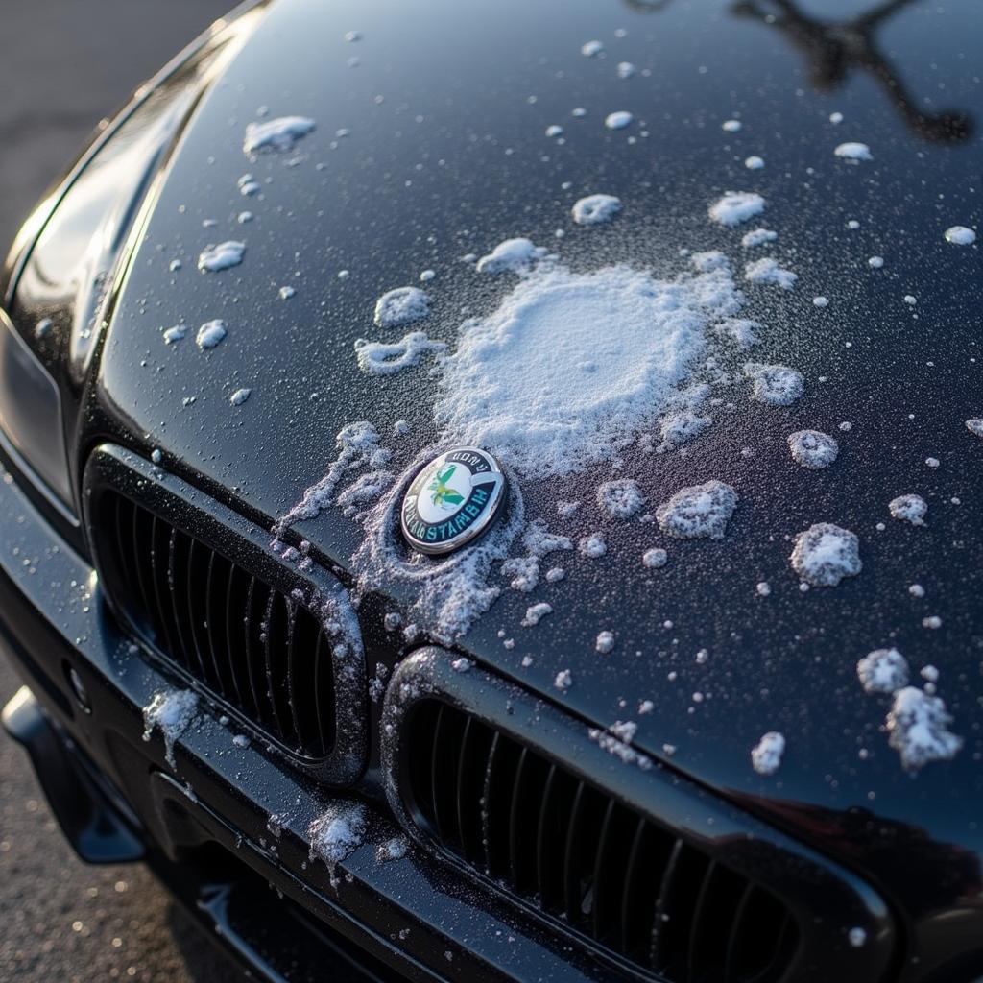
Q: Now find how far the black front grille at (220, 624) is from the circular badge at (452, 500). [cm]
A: 21.8 cm
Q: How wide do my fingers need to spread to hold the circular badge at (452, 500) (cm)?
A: 7.7 cm
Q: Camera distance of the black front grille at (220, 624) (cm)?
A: 123.6 cm
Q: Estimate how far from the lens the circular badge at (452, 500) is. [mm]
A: 1124 mm
